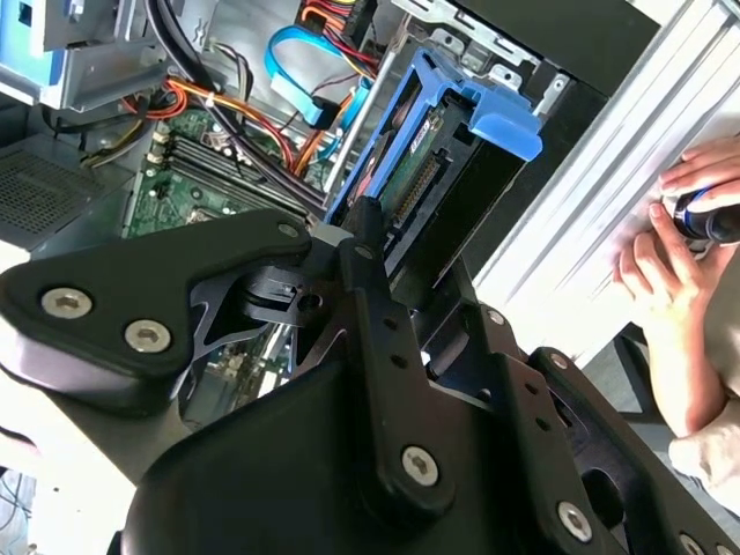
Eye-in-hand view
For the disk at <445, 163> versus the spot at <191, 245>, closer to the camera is the spot at <191, 245>.
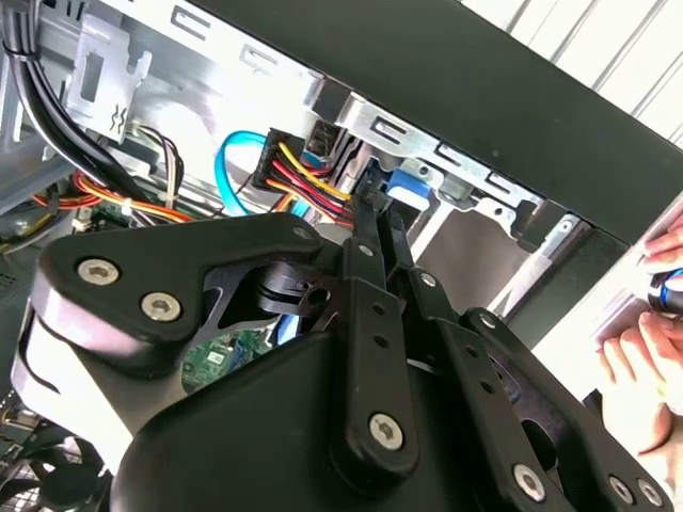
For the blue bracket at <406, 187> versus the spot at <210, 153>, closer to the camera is the blue bracket at <406, 187>.
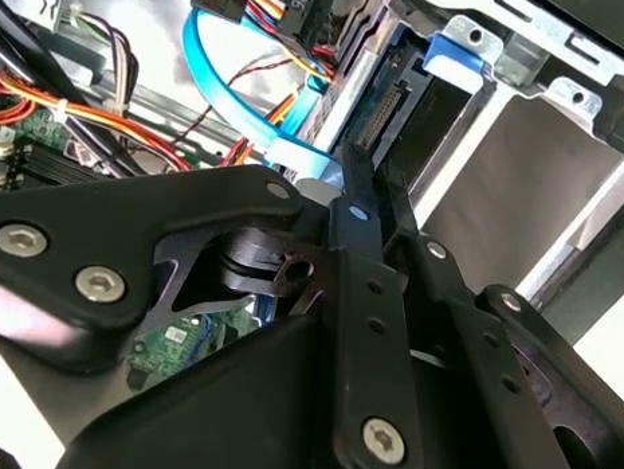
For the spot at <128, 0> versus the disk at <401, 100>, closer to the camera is the disk at <401, 100>.
